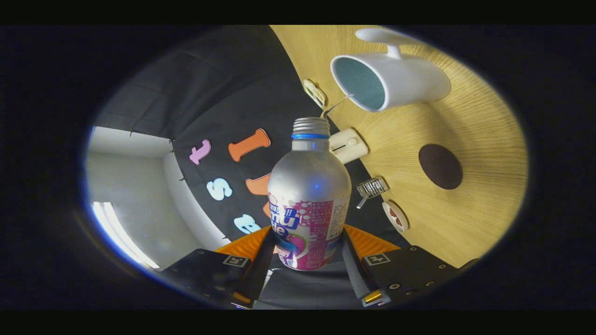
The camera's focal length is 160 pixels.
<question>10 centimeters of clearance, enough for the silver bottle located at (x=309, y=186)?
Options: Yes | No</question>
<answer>Yes</answer>
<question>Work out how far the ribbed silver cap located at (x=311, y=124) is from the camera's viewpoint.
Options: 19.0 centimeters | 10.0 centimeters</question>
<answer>10.0 centimeters</answer>
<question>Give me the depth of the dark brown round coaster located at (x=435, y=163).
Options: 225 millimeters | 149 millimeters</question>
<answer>149 millimeters</answer>
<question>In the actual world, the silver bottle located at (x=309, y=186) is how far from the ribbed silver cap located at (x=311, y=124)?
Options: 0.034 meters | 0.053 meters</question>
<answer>0.053 meters</answer>
